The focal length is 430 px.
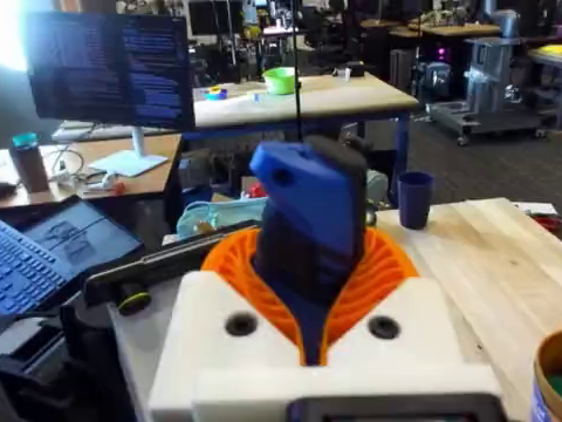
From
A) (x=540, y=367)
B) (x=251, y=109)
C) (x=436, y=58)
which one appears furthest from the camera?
(x=436, y=58)

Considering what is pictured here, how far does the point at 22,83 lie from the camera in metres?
2.546

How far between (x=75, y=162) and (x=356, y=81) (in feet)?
5.148

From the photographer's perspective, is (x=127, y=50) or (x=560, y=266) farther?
(x=127, y=50)

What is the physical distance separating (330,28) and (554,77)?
2.222m

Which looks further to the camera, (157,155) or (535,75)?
(535,75)

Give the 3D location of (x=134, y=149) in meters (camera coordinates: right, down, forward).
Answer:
(-0.545, -0.229, 1.614)

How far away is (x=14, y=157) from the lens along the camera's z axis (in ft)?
4.342

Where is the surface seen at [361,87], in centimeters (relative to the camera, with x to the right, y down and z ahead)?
(43.6, -67.2, 230.1)

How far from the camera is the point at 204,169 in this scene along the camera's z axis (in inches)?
95.74

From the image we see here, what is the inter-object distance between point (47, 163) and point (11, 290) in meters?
0.933

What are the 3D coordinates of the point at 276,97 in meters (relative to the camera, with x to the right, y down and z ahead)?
(-0.020, -0.583, 2.201)

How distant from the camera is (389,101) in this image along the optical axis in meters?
2.007

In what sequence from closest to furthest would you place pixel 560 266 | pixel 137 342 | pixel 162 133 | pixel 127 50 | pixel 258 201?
pixel 137 342, pixel 560 266, pixel 258 201, pixel 127 50, pixel 162 133

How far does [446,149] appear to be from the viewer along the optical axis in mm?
3431

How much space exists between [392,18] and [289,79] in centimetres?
295.9

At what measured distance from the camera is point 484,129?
343.8cm

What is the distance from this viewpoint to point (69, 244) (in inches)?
33.43

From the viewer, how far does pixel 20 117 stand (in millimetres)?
2612

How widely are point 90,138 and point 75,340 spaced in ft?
5.549

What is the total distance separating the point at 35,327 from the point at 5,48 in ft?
9.051

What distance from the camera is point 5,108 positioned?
8.485 ft

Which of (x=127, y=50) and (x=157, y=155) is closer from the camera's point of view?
(x=127, y=50)
